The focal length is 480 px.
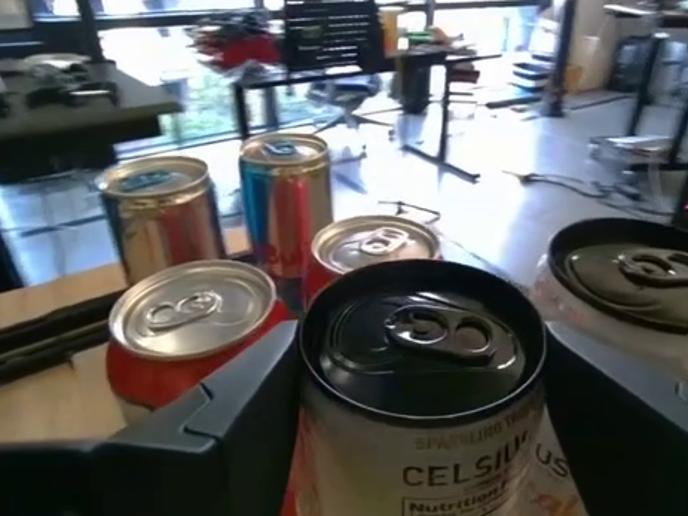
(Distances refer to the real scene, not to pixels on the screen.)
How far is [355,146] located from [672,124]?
2349 millimetres

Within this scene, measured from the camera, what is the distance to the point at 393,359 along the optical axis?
0.307 feet

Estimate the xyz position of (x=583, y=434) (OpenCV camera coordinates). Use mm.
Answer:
(41, 30, 79)

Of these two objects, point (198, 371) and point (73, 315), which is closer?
point (198, 371)

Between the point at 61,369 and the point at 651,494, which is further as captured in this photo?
the point at 61,369

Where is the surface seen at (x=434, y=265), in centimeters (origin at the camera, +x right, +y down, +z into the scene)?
(2.2, 0.2, 11.4)

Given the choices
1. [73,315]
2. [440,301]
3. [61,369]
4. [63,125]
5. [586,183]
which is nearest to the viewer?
[440,301]

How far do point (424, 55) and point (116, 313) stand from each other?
8.442 feet

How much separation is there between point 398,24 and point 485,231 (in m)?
1.138

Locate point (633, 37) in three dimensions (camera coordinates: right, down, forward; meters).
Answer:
(2.557, -1.944, 4.004)

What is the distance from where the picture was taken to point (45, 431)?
0.466 metres

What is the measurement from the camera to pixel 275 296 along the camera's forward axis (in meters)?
0.173

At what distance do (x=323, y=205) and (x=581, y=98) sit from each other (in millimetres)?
5121

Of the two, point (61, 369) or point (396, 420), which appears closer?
point (396, 420)

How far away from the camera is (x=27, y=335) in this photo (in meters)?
0.558

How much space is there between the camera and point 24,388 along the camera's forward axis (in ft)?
1.678

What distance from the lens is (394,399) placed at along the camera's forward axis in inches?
3.39

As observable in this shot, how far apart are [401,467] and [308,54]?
7.358ft

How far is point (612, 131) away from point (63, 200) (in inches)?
155.34

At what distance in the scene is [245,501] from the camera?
0.067 m

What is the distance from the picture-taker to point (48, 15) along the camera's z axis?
2539 mm

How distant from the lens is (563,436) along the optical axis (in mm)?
85

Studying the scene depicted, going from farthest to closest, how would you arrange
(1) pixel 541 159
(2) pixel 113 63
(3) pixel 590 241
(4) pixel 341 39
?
(1) pixel 541 159
(4) pixel 341 39
(2) pixel 113 63
(3) pixel 590 241
